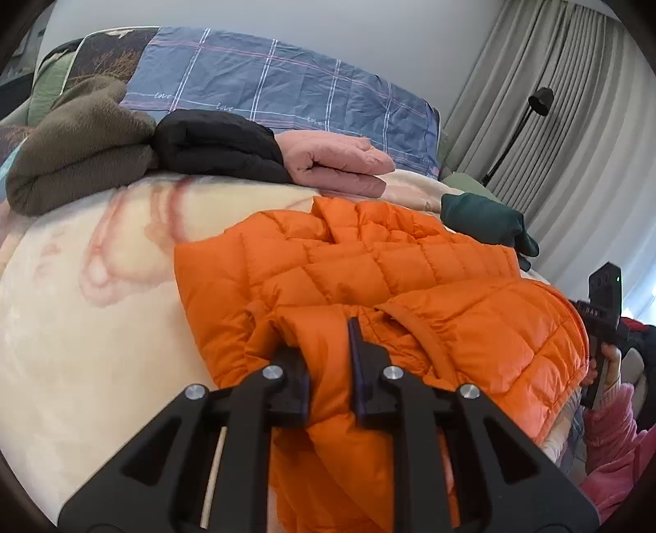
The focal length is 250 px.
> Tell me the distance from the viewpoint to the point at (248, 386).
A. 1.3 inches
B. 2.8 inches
B. 2.8 inches
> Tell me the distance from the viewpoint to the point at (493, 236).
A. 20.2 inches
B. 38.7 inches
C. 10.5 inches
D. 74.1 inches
A. 20.2 inches
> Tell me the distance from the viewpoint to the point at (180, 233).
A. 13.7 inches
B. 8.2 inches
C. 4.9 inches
B. 8.2 inches
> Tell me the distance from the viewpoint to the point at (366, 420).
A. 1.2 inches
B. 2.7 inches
B. 2.7 inches
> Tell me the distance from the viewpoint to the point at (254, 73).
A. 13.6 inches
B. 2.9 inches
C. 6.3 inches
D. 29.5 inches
D. 29.5 inches
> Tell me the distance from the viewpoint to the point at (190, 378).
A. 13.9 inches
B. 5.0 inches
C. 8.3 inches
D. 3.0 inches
B. 5.0 inches
